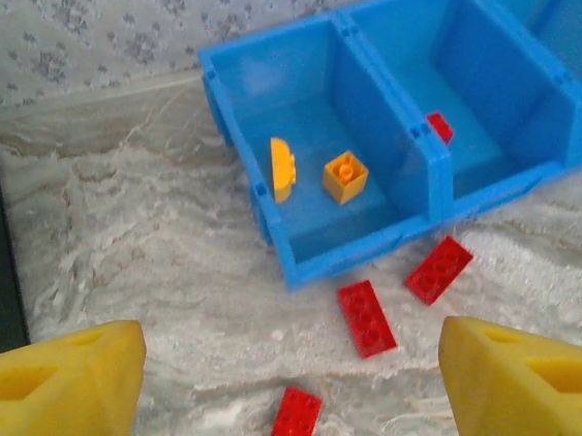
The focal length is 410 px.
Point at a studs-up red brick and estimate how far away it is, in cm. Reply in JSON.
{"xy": [429, 280], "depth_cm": 38.0}
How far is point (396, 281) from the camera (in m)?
0.400
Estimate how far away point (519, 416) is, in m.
0.062
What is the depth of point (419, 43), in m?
0.498
